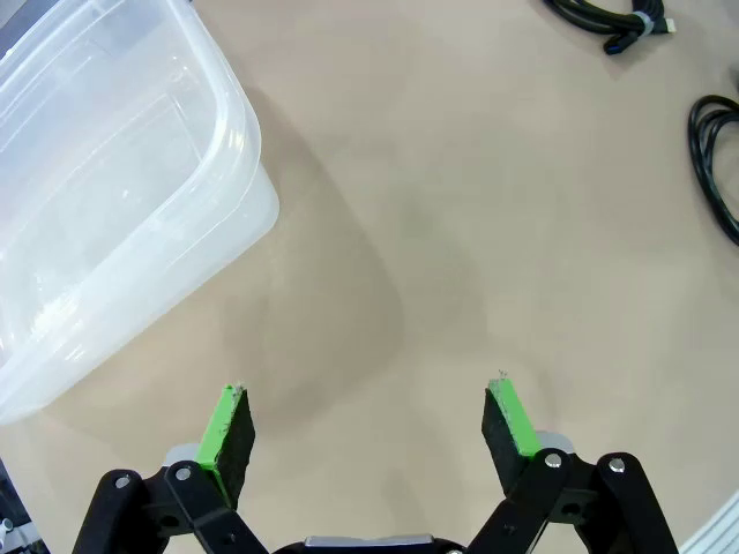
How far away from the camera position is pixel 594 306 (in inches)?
9.05

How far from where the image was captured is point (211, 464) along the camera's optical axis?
0.10 metres

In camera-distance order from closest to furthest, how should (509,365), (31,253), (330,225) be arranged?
(509,365) < (330,225) < (31,253)

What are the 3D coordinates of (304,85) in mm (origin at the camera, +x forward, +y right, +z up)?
(269, -44, 141)

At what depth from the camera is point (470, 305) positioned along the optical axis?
0.787ft

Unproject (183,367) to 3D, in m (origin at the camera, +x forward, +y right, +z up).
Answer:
(0.258, -0.123, -0.054)

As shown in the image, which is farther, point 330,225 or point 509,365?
point 330,225

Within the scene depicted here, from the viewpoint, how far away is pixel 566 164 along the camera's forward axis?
0.789ft

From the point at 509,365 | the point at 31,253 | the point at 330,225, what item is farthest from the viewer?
the point at 31,253

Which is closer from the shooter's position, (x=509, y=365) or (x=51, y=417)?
(x=509, y=365)

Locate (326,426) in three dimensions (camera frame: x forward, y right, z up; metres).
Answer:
(0.243, -0.025, -0.084)

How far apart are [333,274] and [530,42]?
220mm

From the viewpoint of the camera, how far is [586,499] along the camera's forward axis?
0.287ft

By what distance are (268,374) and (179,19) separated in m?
0.20

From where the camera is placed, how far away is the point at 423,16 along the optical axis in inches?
10.38

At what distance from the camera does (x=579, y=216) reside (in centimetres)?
23.6

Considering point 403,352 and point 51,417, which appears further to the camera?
point 51,417

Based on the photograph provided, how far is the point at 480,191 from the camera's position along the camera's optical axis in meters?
0.25

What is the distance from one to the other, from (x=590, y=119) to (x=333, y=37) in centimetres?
19.3

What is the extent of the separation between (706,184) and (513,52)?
16.7 centimetres

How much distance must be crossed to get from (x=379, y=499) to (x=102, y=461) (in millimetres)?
216

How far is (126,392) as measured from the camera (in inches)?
10.35

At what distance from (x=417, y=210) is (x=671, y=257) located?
17.5 centimetres
